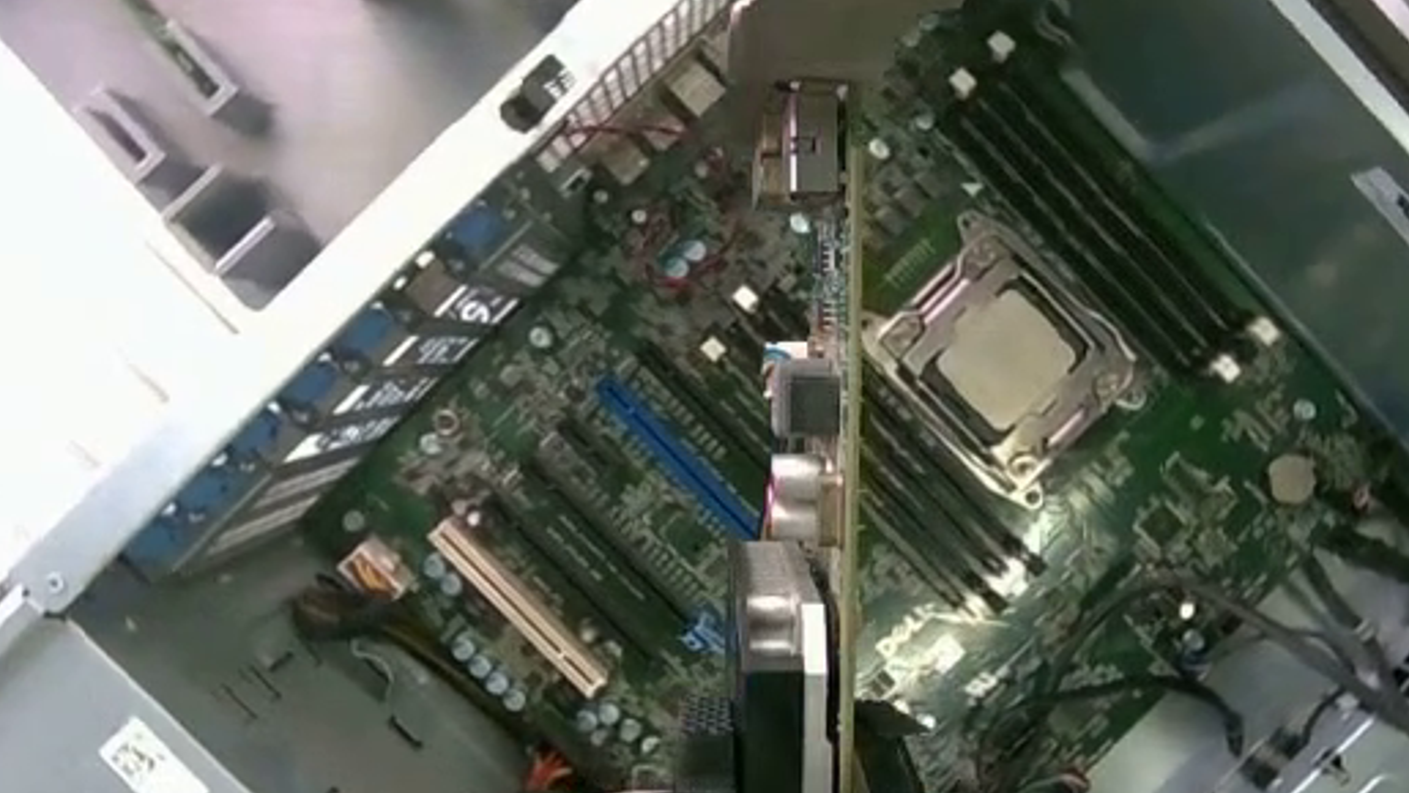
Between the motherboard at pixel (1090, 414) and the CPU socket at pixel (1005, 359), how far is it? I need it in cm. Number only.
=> 4.0
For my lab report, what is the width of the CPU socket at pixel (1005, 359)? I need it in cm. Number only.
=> 8.4
